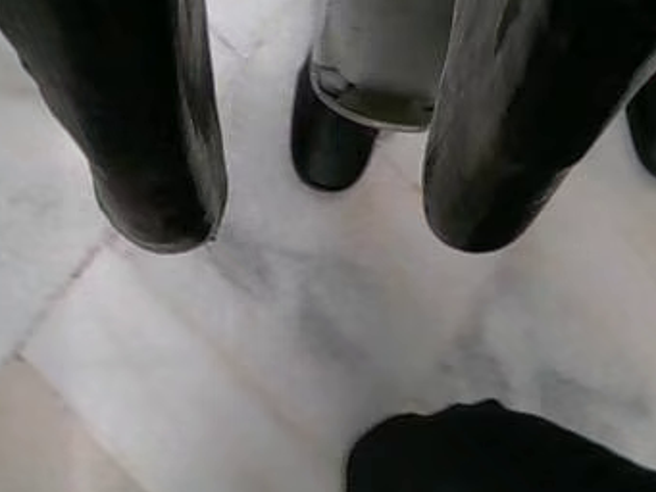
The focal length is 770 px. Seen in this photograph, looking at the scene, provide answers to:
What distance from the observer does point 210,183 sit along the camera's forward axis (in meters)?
0.092

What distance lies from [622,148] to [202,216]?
25.12 inches

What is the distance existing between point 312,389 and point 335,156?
0.628ft

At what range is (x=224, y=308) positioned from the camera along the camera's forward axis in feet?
2.031

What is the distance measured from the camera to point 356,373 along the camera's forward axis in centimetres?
63.5

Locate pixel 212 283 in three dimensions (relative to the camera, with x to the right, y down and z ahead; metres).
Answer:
(-0.094, 0.031, 0.617)

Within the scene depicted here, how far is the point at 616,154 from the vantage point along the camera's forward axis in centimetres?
66.5

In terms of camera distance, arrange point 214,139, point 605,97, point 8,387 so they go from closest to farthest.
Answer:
point 605,97 < point 214,139 < point 8,387

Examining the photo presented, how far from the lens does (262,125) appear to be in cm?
62.1

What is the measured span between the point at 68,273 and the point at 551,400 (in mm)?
418

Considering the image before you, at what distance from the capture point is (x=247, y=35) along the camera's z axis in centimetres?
61.6

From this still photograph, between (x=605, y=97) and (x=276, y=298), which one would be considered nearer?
(x=605, y=97)

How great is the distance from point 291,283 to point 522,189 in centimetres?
54.5

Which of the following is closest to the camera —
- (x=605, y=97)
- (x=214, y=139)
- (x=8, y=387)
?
(x=605, y=97)

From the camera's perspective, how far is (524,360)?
0.655 m

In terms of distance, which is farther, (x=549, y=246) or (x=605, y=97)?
(x=549, y=246)

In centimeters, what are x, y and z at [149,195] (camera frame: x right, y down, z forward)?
(-1.9, -0.5, 8.0)

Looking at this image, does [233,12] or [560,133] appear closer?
[560,133]

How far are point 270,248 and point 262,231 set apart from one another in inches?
0.60

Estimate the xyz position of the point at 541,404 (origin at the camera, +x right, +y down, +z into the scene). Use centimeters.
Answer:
(18.4, 13.7, 65.7)

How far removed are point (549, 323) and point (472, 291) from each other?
0.245ft

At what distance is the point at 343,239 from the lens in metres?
0.632

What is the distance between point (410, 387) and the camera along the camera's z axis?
64.2 centimetres
